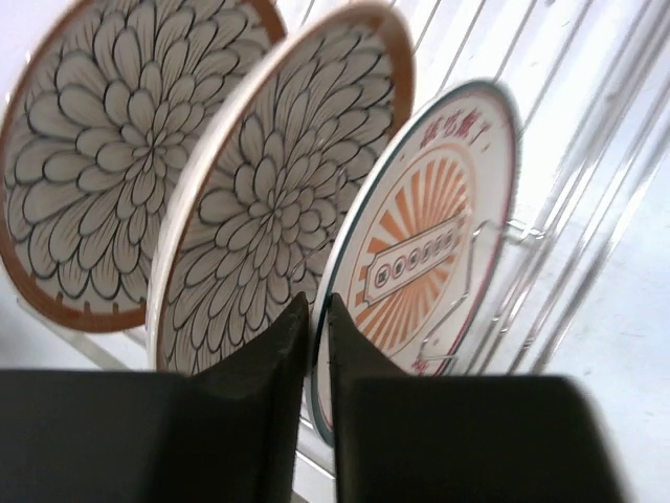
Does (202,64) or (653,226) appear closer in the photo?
(202,64)

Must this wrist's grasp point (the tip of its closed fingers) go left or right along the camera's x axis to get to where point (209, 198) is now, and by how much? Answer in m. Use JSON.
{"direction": "left", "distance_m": 0.043}

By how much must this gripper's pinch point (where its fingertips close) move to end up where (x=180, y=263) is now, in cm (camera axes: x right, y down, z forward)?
(-5.4, -1.4, 1.0)

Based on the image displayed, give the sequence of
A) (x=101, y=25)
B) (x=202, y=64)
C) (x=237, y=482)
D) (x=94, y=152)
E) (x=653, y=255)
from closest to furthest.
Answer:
1. (x=237, y=482)
2. (x=101, y=25)
3. (x=94, y=152)
4. (x=202, y=64)
5. (x=653, y=255)

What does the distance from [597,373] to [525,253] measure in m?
0.091

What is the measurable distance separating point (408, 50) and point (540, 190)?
142mm

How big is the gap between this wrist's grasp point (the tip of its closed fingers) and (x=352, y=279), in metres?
0.025

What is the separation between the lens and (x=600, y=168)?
270 millimetres

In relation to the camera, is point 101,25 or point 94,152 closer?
point 101,25

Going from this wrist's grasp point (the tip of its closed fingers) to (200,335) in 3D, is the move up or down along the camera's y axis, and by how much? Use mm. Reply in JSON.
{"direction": "down", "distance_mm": 21}

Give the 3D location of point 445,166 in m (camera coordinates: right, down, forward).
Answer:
(0.051, -0.043, 0.190)

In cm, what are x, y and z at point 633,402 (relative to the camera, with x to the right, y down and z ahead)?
(19.1, 9.3, 26.0)

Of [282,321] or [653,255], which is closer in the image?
[282,321]

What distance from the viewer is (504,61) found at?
0.952 feet

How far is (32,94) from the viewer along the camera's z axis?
15.9 cm

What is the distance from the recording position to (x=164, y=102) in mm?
227

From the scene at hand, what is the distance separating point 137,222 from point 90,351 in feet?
0.738

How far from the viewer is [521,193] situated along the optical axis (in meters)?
0.284

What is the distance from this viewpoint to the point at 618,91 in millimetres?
268

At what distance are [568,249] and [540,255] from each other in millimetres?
18

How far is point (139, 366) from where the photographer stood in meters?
0.378

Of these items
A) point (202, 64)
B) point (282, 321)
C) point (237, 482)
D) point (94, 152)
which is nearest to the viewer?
point (237, 482)

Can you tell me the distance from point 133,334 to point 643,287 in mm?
409

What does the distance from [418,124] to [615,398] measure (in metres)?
0.234

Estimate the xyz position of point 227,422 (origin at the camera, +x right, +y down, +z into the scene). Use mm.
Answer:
(-12, 19, 47)

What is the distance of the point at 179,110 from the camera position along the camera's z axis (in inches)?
9.40

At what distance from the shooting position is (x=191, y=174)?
0.371ft
